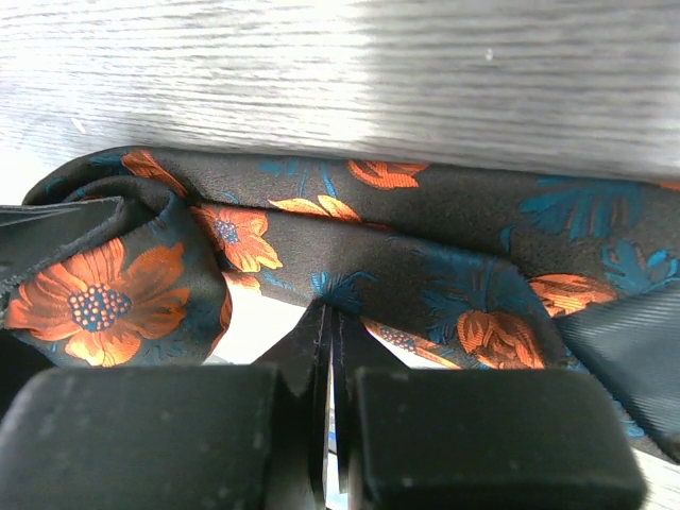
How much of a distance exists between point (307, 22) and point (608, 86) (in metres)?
0.051

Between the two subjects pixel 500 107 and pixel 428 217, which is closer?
pixel 500 107

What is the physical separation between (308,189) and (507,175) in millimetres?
47

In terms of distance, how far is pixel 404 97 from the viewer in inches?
3.08

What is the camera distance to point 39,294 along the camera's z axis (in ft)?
0.362

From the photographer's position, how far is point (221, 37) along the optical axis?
88 millimetres

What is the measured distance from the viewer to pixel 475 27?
64 mm

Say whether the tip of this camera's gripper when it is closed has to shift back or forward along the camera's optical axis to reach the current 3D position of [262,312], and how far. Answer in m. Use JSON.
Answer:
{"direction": "forward", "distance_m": 0.043}

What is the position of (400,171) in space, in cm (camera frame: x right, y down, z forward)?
(1.3, -1.8, 9.0)

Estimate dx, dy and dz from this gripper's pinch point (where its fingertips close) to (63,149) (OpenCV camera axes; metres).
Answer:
(-0.108, -0.060, 0.015)

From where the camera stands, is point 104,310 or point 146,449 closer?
point 146,449

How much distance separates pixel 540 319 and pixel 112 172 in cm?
13.9

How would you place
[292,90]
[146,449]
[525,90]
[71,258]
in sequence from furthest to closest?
1. [71,258]
2. [292,90]
3. [525,90]
4. [146,449]

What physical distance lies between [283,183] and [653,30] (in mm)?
79

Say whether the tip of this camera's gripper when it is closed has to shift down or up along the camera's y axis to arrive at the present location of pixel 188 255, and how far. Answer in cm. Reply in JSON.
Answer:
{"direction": "up", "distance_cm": 1.8}

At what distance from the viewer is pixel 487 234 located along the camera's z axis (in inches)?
3.42

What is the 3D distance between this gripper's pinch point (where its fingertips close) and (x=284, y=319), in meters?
0.044

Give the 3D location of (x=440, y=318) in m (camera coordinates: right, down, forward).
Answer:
(0.025, 0.016, 0.104)

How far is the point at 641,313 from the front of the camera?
8.0 cm

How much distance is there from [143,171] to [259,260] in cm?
4.9

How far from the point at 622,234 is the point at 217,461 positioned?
7.5 centimetres

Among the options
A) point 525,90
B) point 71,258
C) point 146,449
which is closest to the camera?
point 146,449

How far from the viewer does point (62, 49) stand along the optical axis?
0.116 meters

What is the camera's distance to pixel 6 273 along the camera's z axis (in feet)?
0.389

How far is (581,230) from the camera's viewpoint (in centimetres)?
7.6

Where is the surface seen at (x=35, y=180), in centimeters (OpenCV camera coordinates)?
(-15.2, -3.7, 20.4)

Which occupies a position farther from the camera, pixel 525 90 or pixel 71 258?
pixel 71 258
